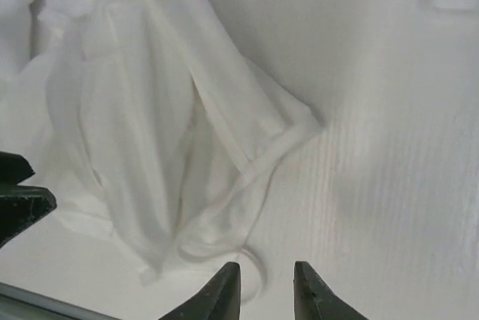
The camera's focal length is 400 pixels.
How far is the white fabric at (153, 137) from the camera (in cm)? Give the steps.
Physical size ≈ 13.5 cm
Opposite edges: (115, 234), (208, 4)
Apparent size = √((208 - 115)² + (234 - 4)²) = 248 px
Depth = focal length × physical size / apparent size = 400 × 13.5 / 248 = 21.8 cm
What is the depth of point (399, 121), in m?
0.22
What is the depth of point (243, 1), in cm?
23.6
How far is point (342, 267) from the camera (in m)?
0.25
